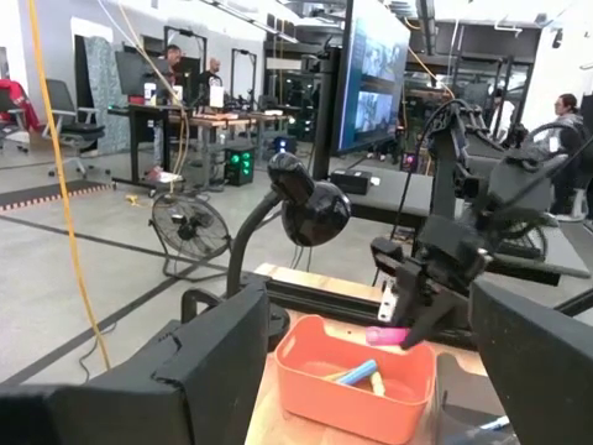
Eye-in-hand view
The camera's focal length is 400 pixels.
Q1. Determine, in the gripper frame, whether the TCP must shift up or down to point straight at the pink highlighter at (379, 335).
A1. You'd move down.

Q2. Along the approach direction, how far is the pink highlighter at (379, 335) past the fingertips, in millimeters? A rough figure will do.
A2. 271 millimeters in the pointing direction.

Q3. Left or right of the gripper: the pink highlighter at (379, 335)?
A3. From what I can see, right.

